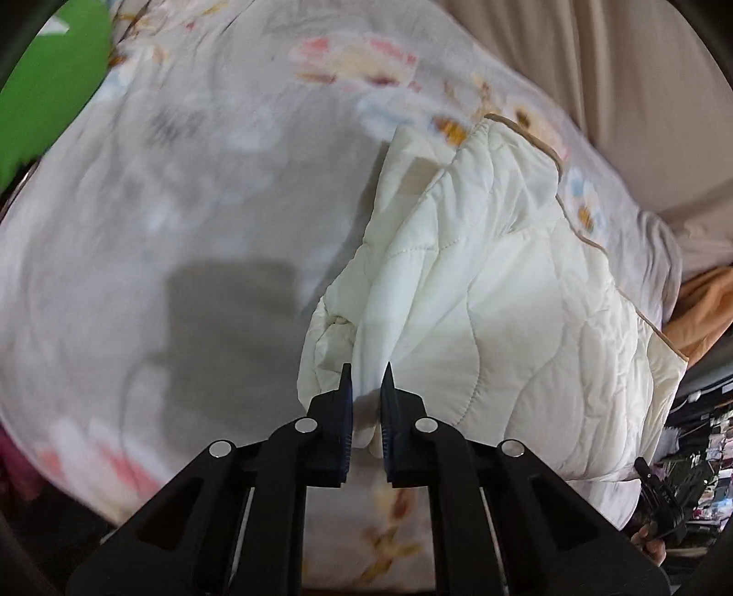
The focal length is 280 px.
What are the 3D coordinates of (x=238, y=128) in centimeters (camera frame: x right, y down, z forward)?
(-12.0, -16.1, 21.1)

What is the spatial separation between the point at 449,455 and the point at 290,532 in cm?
4.2

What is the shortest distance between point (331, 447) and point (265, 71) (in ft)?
1.225

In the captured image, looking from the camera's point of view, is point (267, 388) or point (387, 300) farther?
point (267, 388)

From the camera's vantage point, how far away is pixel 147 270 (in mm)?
160

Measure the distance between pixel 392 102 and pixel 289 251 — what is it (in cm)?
24.4

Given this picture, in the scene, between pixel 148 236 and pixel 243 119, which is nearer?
pixel 148 236

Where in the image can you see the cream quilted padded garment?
[495,293]

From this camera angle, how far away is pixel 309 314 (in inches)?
7.90

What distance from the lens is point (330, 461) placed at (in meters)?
0.065

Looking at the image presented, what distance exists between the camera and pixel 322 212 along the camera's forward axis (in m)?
0.221

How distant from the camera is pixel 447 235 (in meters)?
0.149

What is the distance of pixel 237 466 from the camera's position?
62 millimetres

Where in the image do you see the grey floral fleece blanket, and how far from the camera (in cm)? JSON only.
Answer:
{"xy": [183, 183], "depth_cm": 18.2}

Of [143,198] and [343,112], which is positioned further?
[343,112]

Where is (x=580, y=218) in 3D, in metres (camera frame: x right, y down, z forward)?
(0.391, -0.147, 0.392)

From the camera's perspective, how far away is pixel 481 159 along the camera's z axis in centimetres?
15.4

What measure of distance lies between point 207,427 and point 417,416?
6.08 inches

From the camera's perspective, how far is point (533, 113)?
37.0cm
